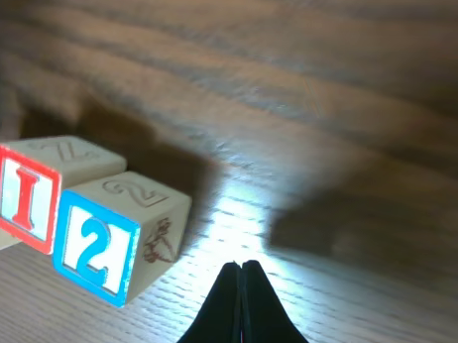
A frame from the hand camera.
Query: Estimate the straight-line distance from the gripper tips to the block @ column 45, row 165. Answer in meters. Round it. Answer in a sentence.
Result: The gap is 0.07 m.
